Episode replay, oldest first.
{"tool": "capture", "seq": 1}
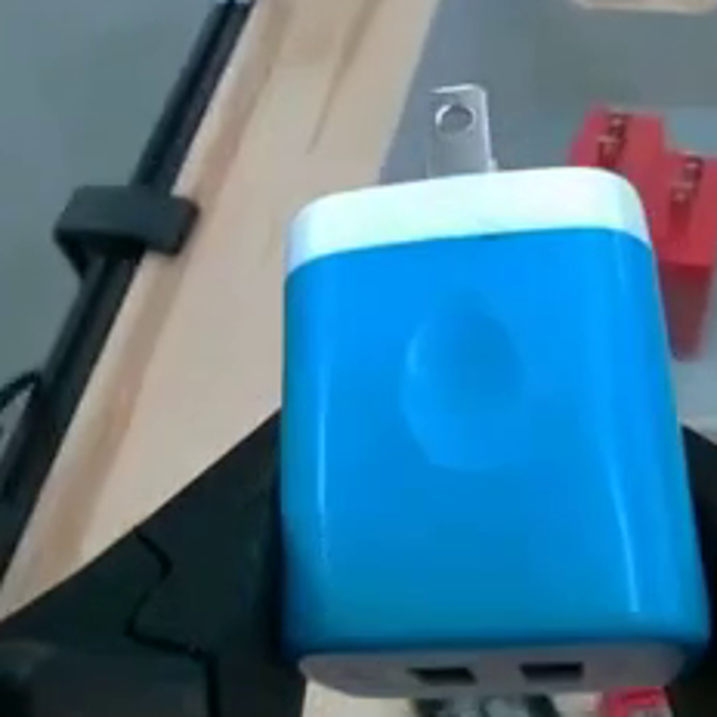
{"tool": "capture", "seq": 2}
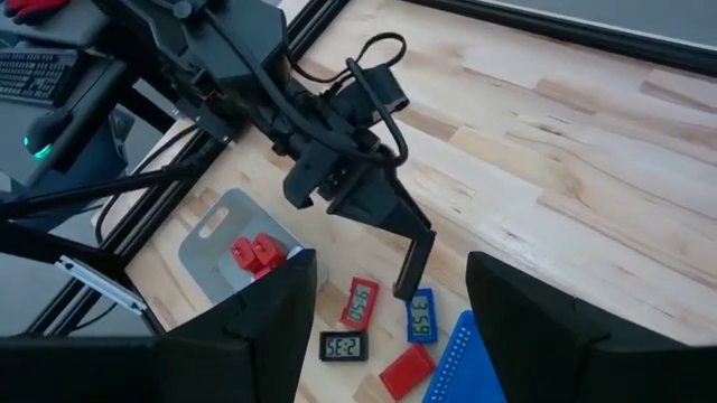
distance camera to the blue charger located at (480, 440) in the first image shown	78 millimetres
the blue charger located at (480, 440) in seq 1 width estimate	32 millimetres
